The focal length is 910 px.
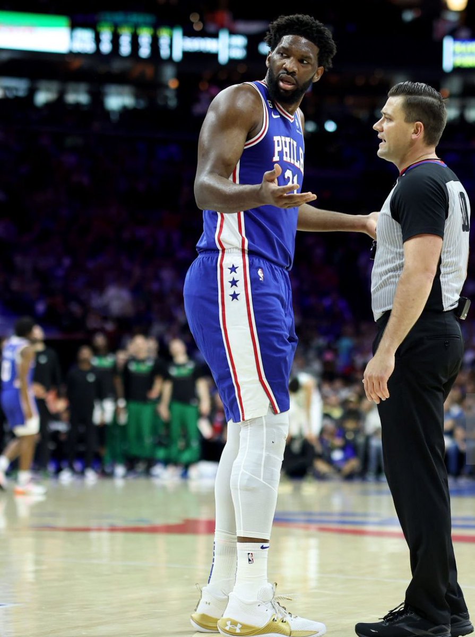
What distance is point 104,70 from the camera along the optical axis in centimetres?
2458

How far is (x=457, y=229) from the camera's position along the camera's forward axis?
3.43 metres

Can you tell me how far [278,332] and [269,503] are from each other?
2.14 feet

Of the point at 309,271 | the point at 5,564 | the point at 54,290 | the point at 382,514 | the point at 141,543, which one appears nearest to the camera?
the point at 5,564

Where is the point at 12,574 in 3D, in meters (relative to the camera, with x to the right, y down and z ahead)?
(-1.16, 1.32, 4.69)

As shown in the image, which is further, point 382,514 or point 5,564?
point 382,514

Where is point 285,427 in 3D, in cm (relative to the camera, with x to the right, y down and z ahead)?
(19, 42, 353)

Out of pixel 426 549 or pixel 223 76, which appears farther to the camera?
pixel 223 76

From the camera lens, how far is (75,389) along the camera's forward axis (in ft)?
47.6

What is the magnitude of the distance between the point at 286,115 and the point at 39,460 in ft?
36.7

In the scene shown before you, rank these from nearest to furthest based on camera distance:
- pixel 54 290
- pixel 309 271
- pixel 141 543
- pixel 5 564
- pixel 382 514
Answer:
pixel 5 564
pixel 141 543
pixel 382 514
pixel 54 290
pixel 309 271

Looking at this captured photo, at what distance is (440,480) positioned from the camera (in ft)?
11.0

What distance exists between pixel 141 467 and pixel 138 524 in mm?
8520

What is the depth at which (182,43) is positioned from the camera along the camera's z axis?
2330 cm

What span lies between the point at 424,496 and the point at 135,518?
489 centimetres

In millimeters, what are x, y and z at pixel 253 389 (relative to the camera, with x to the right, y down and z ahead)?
(61, 273, 3467)

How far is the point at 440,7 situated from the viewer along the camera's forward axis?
84.4ft

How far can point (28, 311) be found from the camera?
62.4 ft

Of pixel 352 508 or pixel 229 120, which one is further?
pixel 352 508

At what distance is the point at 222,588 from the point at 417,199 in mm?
1685

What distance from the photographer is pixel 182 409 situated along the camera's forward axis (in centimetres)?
1466

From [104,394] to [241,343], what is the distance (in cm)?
1130

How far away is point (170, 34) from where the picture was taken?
76.0 ft
